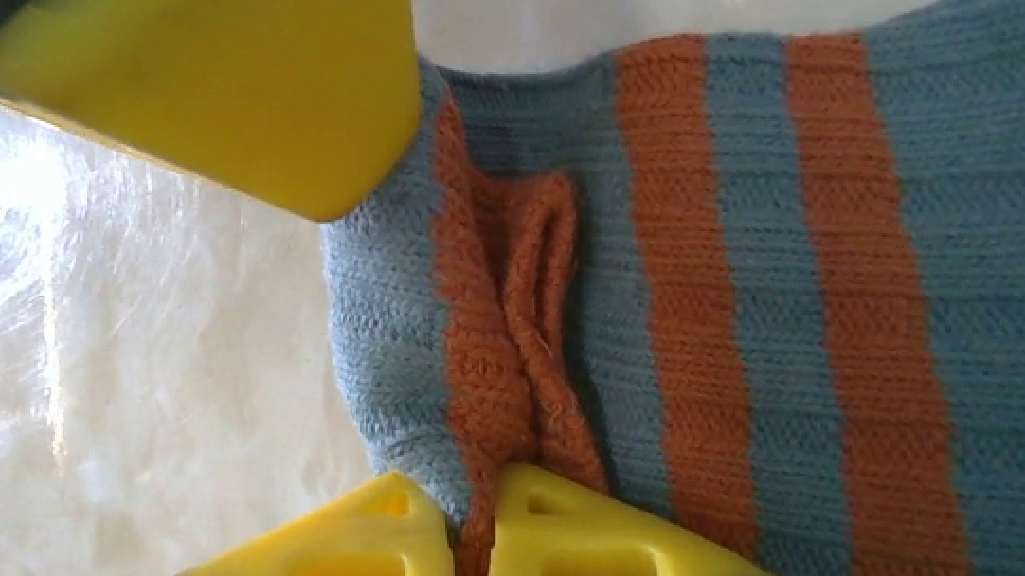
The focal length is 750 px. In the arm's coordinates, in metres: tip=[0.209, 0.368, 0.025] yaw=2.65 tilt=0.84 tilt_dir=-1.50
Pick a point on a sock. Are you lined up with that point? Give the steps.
Sock: pixel (728, 277)
Spot straight below the gripper: (510, 496)
Offset right in the picture ≈ 0.034 m
Offset up in the picture ≈ 0.027 m
Picture right, in the arm's axes = (cos(yaw), sin(yaw)) = (cos(2.65), sin(2.65)) = (-0.882, 0.472)
Picture up, in the arm's axes = (-sin(yaw), cos(yaw)) = (-0.472, -0.882)
Move = offset right × picture right + offset up × picture up = 0.034 × (-0.882, 0.472) + 0.027 × (-0.472, -0.882) = (-0.043, -0.008) m
Target = tip + move = (0.209, 0.368) + (-0.043, -0.008) = (0.166, 0.360) m
Distance to move = √((-0.043)² + (-0.008)²) = 0.044 m
Lined up (within 0.02 m)? 0.044 ≥ 0.02, so no
